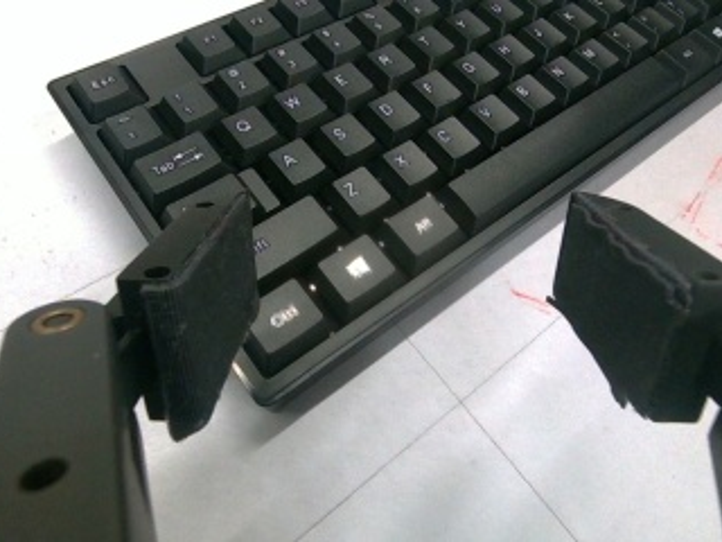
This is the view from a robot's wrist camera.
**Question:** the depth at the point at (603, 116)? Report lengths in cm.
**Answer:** 16.7

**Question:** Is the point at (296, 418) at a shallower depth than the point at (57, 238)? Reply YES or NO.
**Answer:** YES

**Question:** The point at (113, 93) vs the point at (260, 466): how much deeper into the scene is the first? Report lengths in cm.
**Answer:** 3.2

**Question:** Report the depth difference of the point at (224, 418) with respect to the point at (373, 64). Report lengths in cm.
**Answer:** -4.4

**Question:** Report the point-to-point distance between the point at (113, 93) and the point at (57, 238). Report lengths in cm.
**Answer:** 4.8

